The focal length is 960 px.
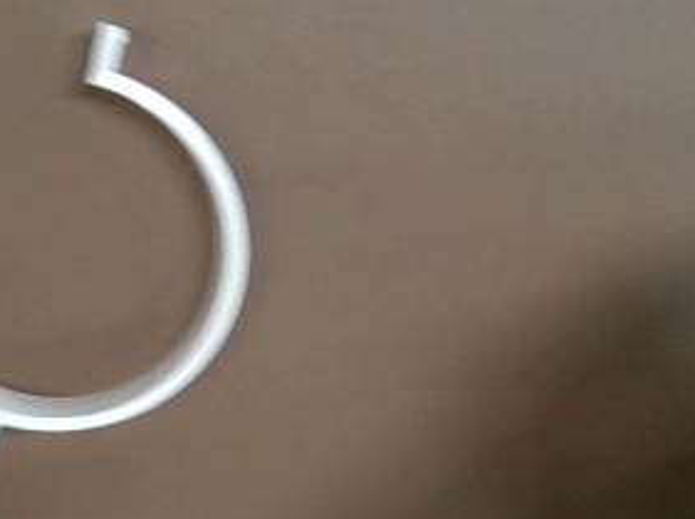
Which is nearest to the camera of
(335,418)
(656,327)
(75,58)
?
(75,58)

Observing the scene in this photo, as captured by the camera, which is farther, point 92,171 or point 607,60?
point 607,60

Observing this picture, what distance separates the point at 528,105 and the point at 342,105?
0.309ft

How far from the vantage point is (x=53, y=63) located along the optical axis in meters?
0.410

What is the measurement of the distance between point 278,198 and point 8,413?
156 millimetres

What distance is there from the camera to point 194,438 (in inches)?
18.00

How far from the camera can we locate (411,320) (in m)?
0.482

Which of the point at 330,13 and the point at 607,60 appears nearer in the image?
the point at 330,13

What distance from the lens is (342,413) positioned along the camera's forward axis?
0.479 meters

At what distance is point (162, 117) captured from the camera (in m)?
0.414

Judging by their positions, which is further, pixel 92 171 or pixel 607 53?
pixel 607 53

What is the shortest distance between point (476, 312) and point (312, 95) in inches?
5.42

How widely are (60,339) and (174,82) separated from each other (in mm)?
126

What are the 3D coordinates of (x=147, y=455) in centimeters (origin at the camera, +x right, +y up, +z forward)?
(-9.7, -9.5, 45.1)

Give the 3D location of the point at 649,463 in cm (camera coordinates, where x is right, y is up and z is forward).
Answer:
(16.9, -11.5, 54.2)

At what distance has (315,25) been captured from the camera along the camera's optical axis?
443 millimetres

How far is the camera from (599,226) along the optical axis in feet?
1.659

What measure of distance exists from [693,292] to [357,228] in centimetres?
19.6

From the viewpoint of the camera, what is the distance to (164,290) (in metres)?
0.440

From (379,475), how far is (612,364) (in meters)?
0.140

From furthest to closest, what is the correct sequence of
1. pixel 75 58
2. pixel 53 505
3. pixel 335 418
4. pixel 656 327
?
pixel 656 327
pixel 335 418
pixel 53 505
pixel 75 58

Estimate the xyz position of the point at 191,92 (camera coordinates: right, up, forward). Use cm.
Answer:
(-7.0, 7.3, 43.0)

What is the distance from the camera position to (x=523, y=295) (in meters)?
0.499
